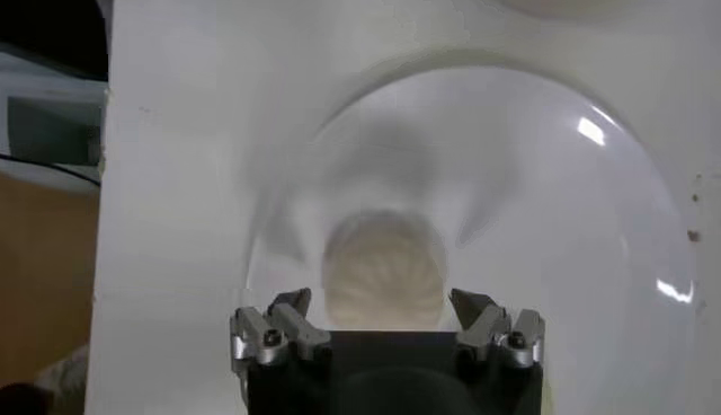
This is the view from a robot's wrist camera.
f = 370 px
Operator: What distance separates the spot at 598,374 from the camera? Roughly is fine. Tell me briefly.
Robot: About 267 millimeters.
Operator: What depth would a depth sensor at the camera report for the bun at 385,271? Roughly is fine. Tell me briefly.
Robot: About 253 millimeters.
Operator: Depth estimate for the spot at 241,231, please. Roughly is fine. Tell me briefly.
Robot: About 253 millimeters from the camera.
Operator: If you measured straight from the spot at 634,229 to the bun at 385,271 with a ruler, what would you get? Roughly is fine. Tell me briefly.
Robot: Looks like 183 millimeters.
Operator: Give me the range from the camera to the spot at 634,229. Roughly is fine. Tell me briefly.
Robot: 264 millimeters from the camera.
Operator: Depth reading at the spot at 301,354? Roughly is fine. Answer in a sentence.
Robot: The depth is 147 millimeters.
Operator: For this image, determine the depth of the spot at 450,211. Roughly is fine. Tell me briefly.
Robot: Roughly 260 millimeters.
